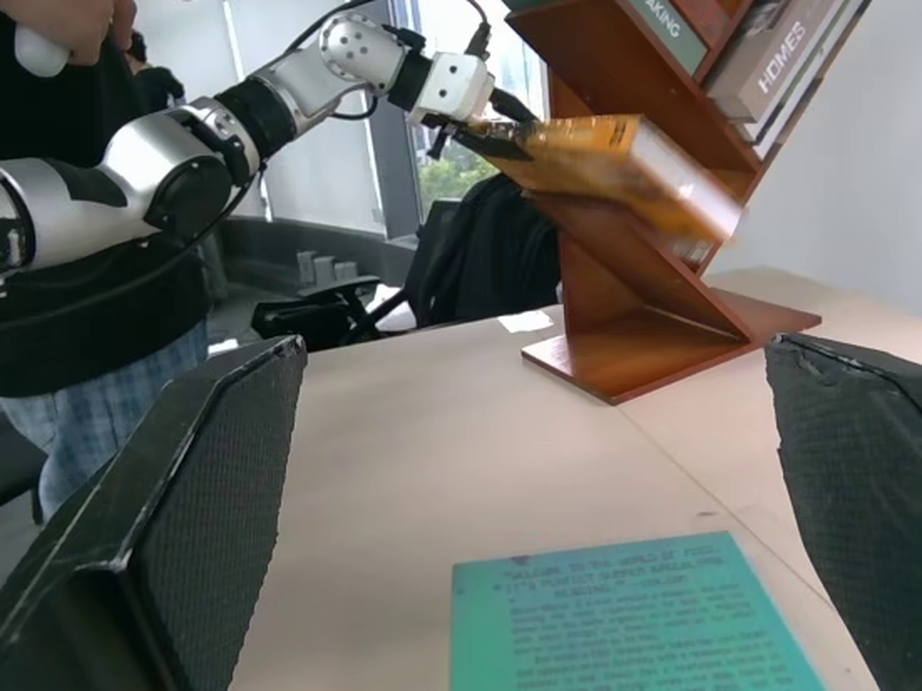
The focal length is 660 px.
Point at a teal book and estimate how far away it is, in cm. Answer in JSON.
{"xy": [655, 614], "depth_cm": 31.9}
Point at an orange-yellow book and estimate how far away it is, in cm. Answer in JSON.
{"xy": [618, 159], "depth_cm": 46.3}
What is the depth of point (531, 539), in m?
0.42
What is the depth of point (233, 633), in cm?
7.0
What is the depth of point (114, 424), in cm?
80.1
